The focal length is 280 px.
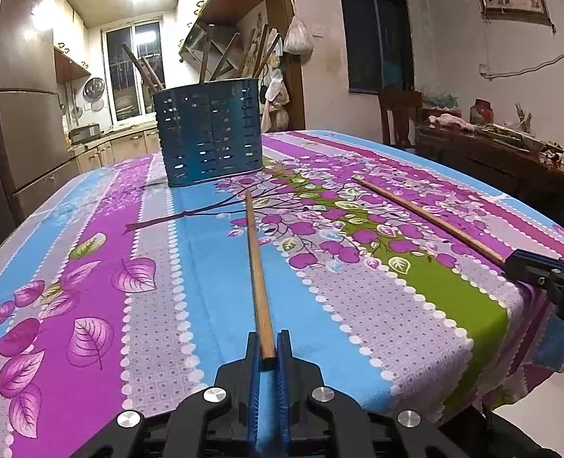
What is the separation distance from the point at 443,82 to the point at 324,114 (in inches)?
48.89

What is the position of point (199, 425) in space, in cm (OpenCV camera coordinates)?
(-2.1, 5.0, 5.7)

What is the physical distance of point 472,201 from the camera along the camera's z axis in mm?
304

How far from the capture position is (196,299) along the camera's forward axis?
0.163 m

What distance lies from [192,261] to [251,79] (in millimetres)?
281

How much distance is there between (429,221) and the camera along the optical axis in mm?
251

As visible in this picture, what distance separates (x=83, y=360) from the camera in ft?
0.378

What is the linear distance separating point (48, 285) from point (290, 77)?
1691mm

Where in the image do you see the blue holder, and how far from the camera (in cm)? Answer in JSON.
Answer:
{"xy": [211, 133], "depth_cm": 36.4}

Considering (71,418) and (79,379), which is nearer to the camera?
(71,418)

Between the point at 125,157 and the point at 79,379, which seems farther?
the point at 125,157

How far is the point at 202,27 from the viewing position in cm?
181.8

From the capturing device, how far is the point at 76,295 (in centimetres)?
16.7

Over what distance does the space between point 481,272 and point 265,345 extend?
0.552 ft

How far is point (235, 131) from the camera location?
1.233 ft

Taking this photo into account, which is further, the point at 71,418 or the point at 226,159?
the point at 226,159

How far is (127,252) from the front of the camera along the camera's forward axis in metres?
0.221

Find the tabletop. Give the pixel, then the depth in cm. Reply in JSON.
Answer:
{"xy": [158, 320], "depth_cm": 14.6}

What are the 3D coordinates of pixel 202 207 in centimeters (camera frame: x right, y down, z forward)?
(-8.6, -2.4, 29.8)
